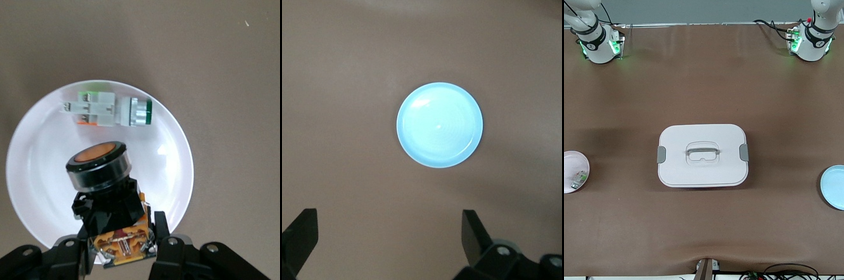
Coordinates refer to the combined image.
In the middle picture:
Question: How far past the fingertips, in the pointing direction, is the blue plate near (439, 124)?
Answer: 0.38 m along the approach axis.

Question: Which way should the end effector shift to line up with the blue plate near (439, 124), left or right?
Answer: Confirmed: right.

